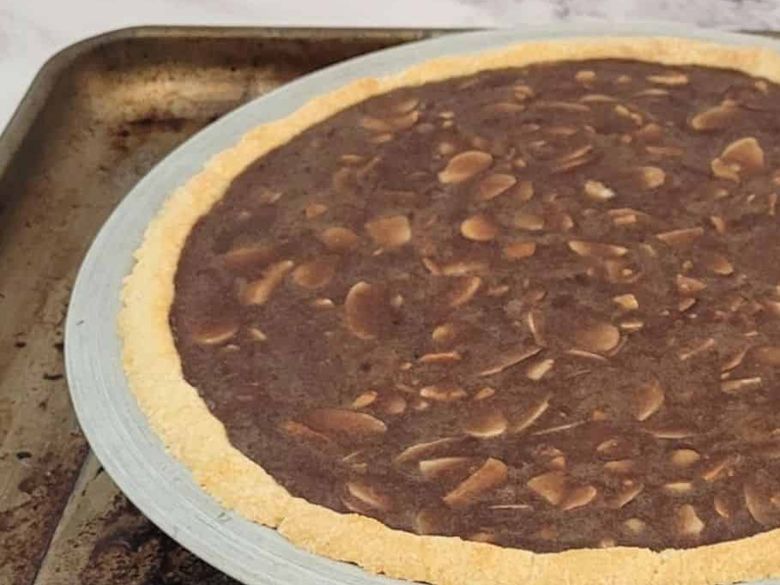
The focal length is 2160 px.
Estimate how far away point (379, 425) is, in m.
0.563
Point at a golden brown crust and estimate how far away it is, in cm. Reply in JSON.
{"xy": [602, 564], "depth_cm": 52.5}
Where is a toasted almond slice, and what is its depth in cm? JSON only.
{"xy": [345, 423], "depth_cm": 56.4}
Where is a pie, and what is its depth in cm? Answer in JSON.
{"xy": [590, 320], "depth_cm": 59.2}
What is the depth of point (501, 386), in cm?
57.3
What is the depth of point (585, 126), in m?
0.670
